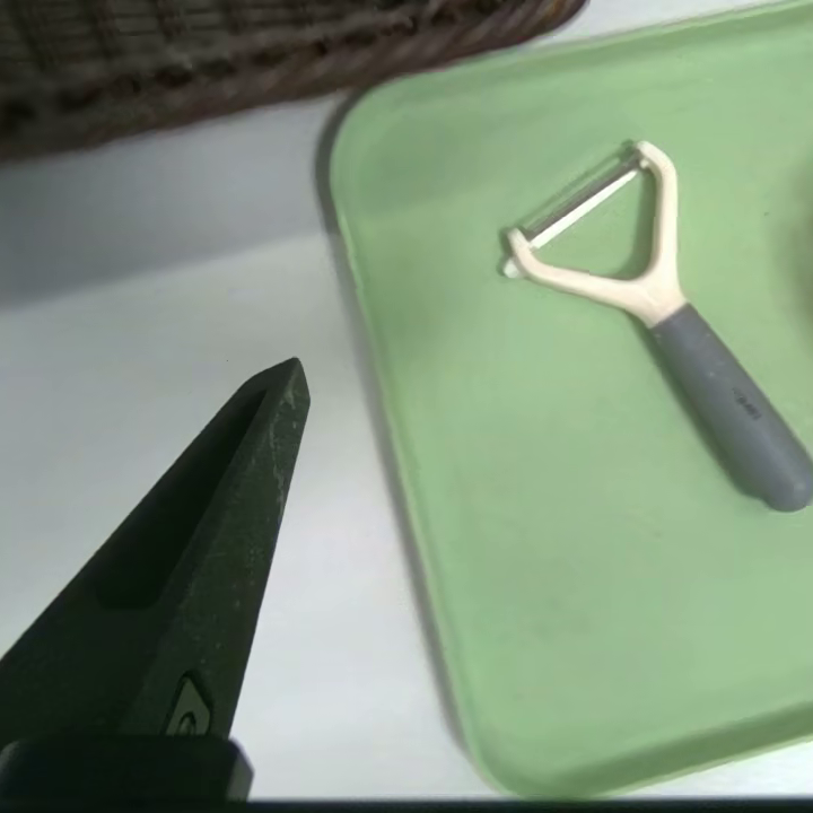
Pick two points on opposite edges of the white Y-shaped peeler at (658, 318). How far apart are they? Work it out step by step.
Real size ~ 13.8 cm
Opposite edges: (574, 198), (791, 510)
Apparent size = sqrt((791 - 574)**2 + (510 - 198)**2) = 380 px
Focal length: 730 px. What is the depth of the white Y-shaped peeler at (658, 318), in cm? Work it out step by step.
Distance = focal length * real size / apparent size = 730 * 13.8 / 380 = 26.5 cm
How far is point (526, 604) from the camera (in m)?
0.272
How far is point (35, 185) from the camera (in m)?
0.257
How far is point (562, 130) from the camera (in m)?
0.268
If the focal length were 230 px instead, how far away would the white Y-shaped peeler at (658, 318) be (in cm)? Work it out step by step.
Distance = focal length * real size / apparent size = 230 * 13.8 / 380 = 8.4 cm
